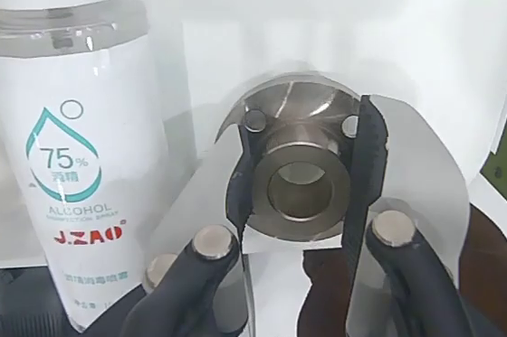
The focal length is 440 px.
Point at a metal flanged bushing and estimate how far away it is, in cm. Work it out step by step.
Pixel: (293, 120)
Endpoints: (278, 238), (295, 75)
Size in the image = √((295 - 278)² + (238 - 75)²) = 164 px
Physical size ≈ 4.9 cm
Distance = focal length · physical size / size in the image = 440 · 4.9 / 164 = 13.1 cm
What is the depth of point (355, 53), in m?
0.136
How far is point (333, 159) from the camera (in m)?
0.119
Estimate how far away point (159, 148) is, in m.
0.119
